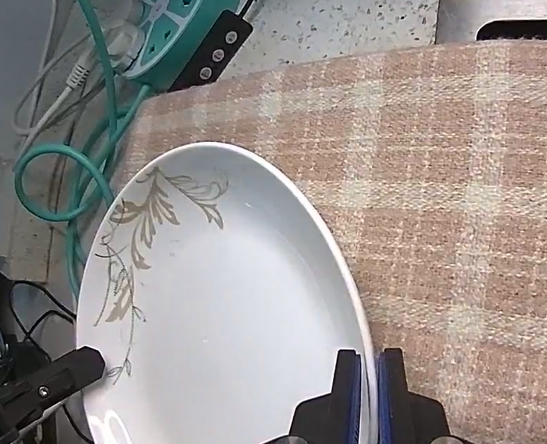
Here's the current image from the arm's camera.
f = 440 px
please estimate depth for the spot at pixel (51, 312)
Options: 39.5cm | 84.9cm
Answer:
39.5cm
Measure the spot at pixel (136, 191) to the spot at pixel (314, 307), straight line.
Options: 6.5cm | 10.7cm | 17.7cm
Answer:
10.7cm
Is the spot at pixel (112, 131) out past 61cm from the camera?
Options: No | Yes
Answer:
No
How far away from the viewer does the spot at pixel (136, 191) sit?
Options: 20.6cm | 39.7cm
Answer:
20.6cm
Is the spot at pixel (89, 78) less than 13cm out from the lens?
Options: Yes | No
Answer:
No
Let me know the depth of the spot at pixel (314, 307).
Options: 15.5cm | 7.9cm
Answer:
15.5cm
